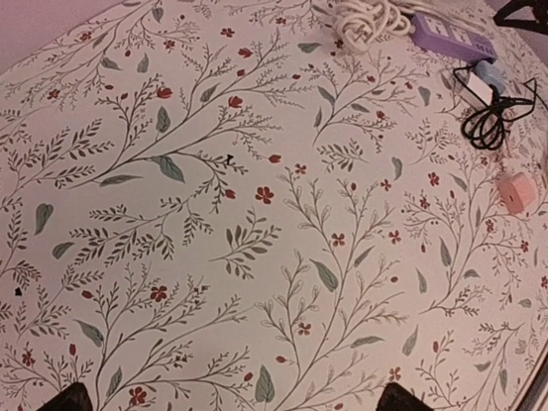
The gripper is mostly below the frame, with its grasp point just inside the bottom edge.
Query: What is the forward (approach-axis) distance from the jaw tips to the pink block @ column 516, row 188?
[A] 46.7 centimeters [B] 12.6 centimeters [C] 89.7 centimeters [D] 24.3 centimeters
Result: [D] 24.3 centimeters
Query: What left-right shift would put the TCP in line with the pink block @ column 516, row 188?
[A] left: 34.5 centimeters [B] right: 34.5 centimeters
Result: [B] right: 34.5 centimeters
